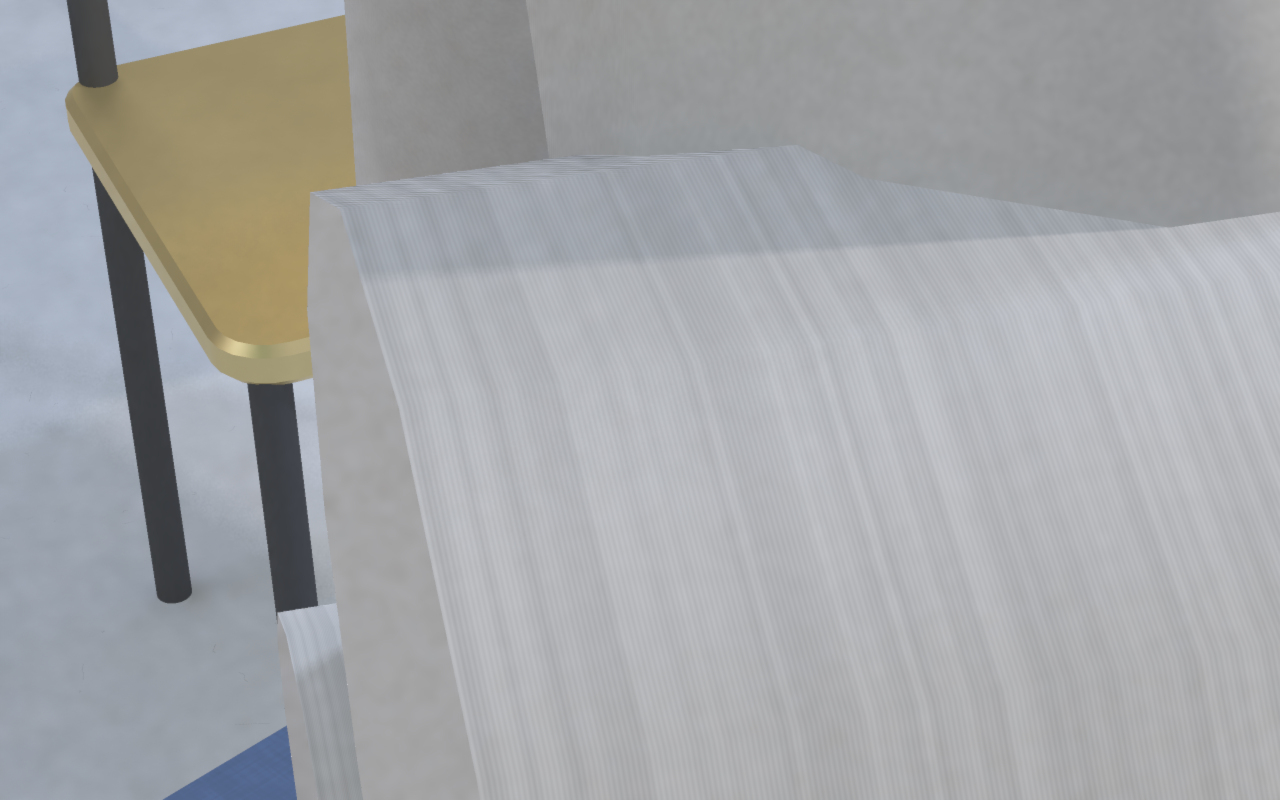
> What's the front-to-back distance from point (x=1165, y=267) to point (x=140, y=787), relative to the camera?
203.5 cm
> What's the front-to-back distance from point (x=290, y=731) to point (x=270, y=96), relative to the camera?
148.9 cm
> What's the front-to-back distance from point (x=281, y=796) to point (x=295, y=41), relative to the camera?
137.4 cm
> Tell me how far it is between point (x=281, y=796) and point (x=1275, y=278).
66.4 cm
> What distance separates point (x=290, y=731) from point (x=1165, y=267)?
47.3 cm
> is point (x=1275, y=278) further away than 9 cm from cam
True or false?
true
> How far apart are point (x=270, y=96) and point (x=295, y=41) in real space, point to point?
8.4 cm
